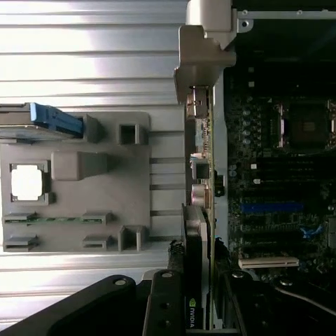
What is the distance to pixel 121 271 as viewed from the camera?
42.2 cm

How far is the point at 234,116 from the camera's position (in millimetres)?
392

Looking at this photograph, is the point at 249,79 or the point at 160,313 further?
the point at 249,79

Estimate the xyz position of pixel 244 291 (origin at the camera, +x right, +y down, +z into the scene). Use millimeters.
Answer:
(26, 42, 92)

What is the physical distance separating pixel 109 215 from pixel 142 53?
0.799ft

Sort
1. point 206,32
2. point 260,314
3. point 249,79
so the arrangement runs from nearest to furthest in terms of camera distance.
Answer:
point 260,314 < point 206,32 < point 249,79

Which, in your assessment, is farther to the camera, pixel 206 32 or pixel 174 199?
pixel 174 199

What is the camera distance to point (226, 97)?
15.39 inches

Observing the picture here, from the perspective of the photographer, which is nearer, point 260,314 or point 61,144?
point 260,314

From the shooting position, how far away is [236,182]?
39.5 cm

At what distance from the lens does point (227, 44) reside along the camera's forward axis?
0.245m

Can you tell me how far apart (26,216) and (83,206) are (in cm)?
7.7

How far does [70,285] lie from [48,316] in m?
0.391

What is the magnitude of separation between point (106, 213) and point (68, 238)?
71 mm

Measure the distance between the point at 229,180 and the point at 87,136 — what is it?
0.678 ft

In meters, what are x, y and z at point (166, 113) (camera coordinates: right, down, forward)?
(-0.002, -0.082, 0.414)

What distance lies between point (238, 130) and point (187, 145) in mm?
76

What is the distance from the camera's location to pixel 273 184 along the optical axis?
392mm

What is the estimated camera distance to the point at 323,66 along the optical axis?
15.06 inches

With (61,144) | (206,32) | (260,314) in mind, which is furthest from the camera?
(61,144)

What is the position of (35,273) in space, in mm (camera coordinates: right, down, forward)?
(-202, 161, 429)

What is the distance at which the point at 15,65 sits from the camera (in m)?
0.420

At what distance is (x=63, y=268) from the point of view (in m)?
0.426
